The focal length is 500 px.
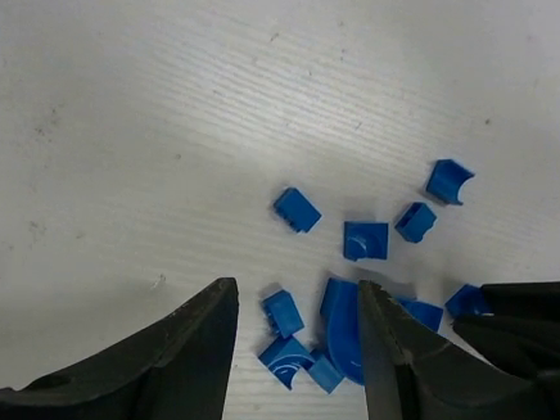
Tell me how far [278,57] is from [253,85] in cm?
1.5

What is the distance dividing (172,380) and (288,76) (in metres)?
0.14

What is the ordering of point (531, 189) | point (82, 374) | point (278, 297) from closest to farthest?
point (82, 374)
point (278, 297)
point (531, 189)

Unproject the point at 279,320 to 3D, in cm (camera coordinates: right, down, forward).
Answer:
(0.0, 4.3, 19.3)

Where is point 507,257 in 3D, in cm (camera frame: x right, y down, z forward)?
(11.4, 2.4, 24.2)

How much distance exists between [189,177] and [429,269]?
11.6 centimetres

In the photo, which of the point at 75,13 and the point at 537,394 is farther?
the point at 75,13

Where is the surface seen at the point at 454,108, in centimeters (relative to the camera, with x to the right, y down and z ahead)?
(7.9, -4.6, 22.3)

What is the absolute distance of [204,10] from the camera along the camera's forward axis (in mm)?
181

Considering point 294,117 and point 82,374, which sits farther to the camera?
point 294,117

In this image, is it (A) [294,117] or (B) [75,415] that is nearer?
(B) [75,415]

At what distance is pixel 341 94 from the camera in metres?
0.20

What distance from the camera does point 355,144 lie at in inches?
8.11

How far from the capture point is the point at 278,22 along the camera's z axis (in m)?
0.19

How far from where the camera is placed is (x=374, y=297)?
4.64 inches

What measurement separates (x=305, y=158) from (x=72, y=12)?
0.303 ft

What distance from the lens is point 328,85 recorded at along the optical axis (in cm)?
20.0

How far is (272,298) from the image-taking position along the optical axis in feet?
0.64

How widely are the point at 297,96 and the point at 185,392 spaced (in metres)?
0.13

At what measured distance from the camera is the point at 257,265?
0.20 meters

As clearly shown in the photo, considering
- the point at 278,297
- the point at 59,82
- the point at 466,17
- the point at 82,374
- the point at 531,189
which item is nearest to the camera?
the point at 82,374

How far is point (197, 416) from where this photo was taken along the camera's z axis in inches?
3.92

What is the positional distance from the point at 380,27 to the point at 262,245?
0.10 metres
